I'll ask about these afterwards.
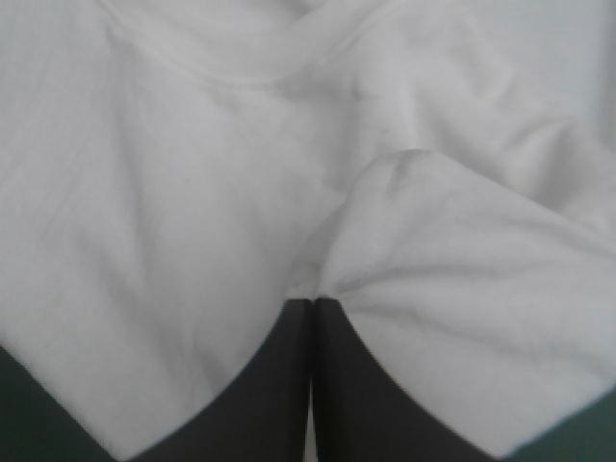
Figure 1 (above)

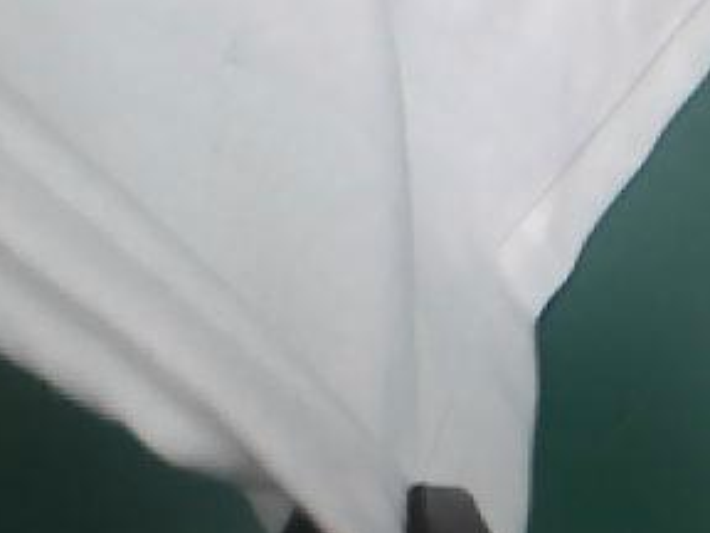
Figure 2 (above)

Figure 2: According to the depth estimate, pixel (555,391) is 25.5 cm from the camera.
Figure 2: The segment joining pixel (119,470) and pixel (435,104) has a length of 10.6 cm.
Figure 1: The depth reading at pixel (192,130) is 20.6 cm.
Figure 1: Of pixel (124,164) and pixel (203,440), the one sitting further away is pixel (124,164).
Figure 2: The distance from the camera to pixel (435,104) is 24.3 cm.
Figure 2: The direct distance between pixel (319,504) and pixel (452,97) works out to 14.6 cm.
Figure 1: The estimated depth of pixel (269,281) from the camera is 19.7 cm.
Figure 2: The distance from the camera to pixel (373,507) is 11.3 cm.
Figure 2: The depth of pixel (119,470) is 27.0 cm.
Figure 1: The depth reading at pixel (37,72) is 22.2 cm.
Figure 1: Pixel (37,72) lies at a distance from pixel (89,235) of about 8.0 cm.
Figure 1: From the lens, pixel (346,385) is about 8.0 cm away.
